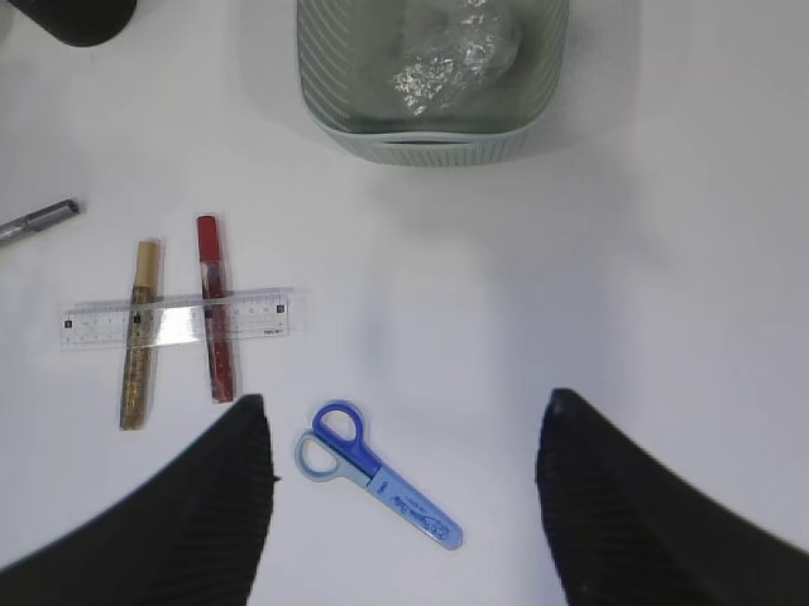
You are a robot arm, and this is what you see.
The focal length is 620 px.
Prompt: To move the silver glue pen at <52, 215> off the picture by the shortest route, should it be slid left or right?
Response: left

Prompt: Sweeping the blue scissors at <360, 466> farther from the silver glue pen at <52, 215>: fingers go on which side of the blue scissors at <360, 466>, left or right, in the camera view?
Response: left

